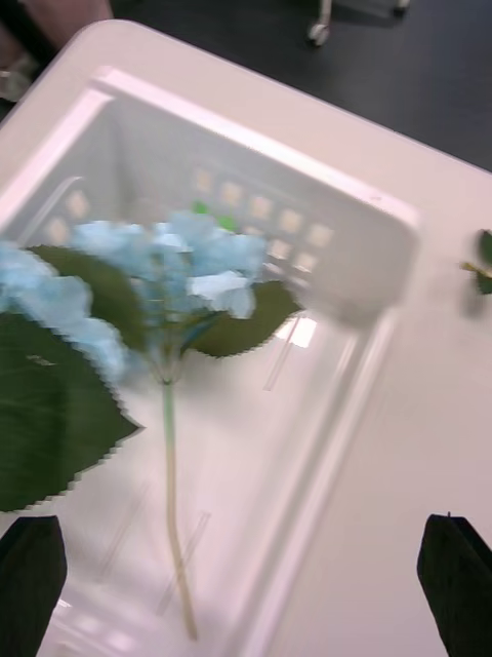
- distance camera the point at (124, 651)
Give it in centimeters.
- 26.7 cm
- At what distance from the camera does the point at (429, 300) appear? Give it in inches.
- 15.0 in
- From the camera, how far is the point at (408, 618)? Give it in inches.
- 11.9 in
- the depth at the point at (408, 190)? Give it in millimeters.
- 417 mm
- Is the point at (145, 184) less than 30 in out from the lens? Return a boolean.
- true
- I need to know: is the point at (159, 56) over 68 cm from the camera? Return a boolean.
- false
